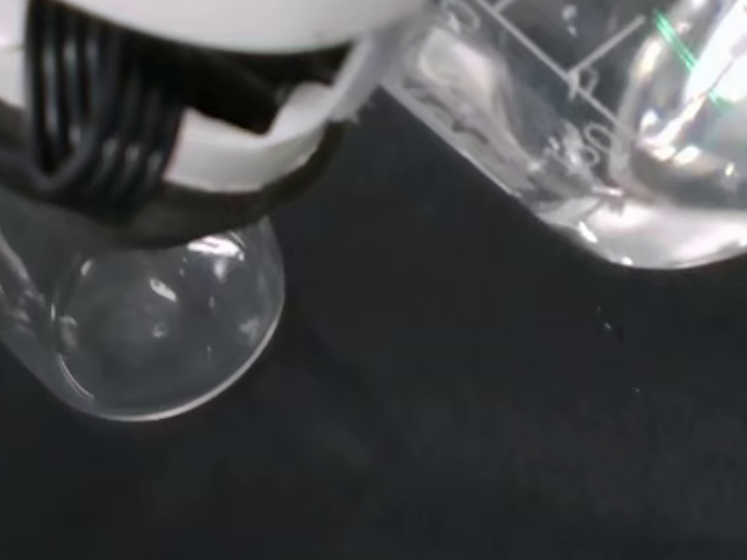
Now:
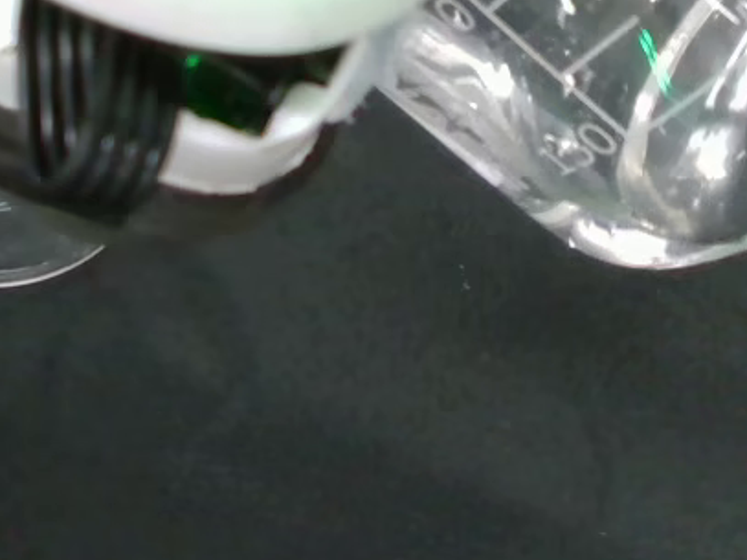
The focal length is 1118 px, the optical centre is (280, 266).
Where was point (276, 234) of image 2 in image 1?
[407, 316]
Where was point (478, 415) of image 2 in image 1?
[636, 452]
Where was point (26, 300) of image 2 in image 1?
[190, 422]
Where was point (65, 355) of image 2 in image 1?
[228, 465]
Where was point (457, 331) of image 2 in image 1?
[602, 372]
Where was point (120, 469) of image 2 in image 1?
out of view
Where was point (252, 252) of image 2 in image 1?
[386, 338]
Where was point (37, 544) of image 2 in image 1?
out of view
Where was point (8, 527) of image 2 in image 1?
out of view
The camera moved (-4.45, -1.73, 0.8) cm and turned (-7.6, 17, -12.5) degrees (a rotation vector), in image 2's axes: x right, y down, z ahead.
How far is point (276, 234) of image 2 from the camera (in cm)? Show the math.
Match in image 1: (407, 316)
Lens distortion: small
Without the rotation = (407, 316) rotated by (7.6, -17, 12.5) degrees = (77, 157)
Shift in x = 77 - 276 = -199 px
Pixels from centre = 77 - 280 = -203 px
Depth = (focal length · move right - pixels from centre · move ahead) / shift = (1118 · (-4.45) - (-203) · 0.8) / (-199) = (-4975.1 - (-162.4)) / (-199) = -4812.7 / (-199) = 24.2 cm
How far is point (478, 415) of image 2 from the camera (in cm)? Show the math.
Match in image 1: (636, 452)
Lens distortion: small
Without the rotation = (636, 452) rotated by (7.6, -17, 12.5) degrees = (263, 331)
Shift in x = 263 - 478 = -215 px
Pixels from centre = 263 - 280 = -17 px
Depth = (focal length · move right - pixels from centre · move ahead) / shift = (1118 · (-4.45) - (-17) · 0.8) / (-215) = (-4975.1 - (-13.6)) / (-215) = -4961.5 / (-215) = 23.1 cm
